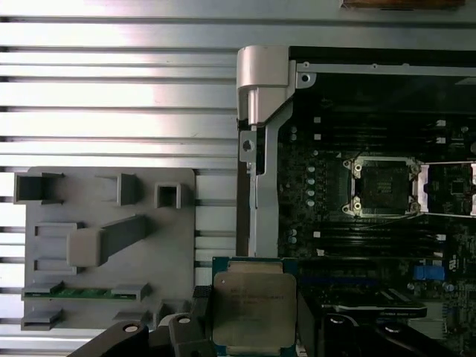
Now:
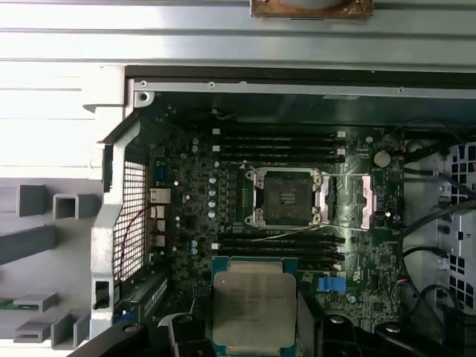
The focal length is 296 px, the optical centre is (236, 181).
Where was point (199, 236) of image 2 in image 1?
[296, 225]
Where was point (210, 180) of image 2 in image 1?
[309, 169]
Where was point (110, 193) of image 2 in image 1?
[264, 175]
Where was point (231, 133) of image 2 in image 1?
[328, 122]
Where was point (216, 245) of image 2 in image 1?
[318, 234]
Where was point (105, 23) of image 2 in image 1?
[194, 13]
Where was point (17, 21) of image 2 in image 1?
[107, 11]
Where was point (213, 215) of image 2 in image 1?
[312, 203]
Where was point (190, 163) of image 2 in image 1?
[286, 152]
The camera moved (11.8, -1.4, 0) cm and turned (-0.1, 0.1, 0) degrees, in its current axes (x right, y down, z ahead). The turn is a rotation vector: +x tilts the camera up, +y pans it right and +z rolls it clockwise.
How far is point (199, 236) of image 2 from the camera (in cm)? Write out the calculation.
Same point in image 1: (296, 225)
Lens distortion: small
Without the rotation = (296, 225) rotated by (0.1, -0.1, 0) degrees = (295, 224)
Shift in x = 295 - 199 = 96 px
Pixels from centre = 295 - 236 = 59 px
Depth = (focal length * move right - pixels from centre * move ahead) / shift = (296 * 11.8 - 59 * 0) / 96 = (3492.8 - 0) / 96 = 3492.8 / 96 = 36.4 cm
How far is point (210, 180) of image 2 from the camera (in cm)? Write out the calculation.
Same point in image 1: (309, 169)
Lens distortion: small
Without the rotation = (309, 169) rotated by (0.1, -0.1, 0) degrees = (308, 168)
Shift in x = 308 - 210 = 98 px
Pixels from centre = 308 - 236 = 72 px
Depth = (focal length * move right - pixels from centre * move ahead) / shift = (296 * 11.8 - 72 * 0) / 98 = (3492.8 - 0) / 98 = 3492.8 / 98 = 35.6 cm
